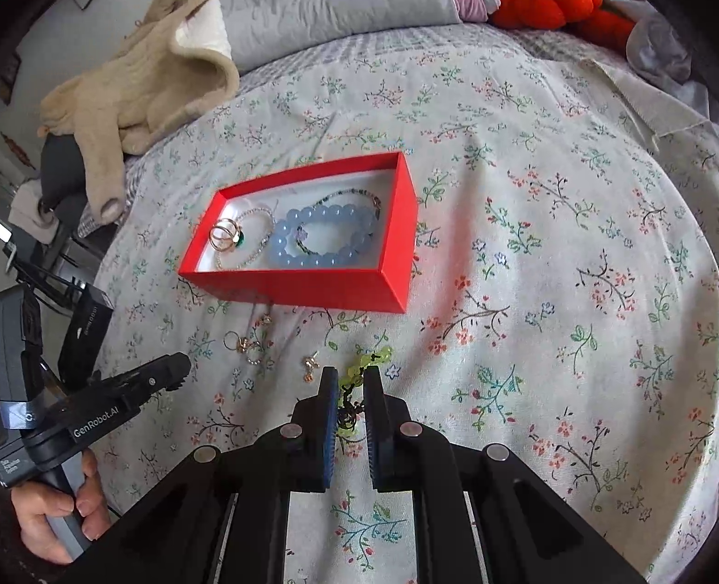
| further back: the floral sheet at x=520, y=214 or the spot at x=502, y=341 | the floral sheet at x=520, y=214 |
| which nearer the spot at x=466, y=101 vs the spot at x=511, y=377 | the spot at x=511, y=377 |
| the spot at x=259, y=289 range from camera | 19.8 centimetres |
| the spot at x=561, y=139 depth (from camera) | 20.2 centimetres |
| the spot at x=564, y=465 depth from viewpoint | 10.9 centimetres |
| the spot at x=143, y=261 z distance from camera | 33.5 centimetres |
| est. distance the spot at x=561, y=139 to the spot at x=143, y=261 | 56.2 centimetres |
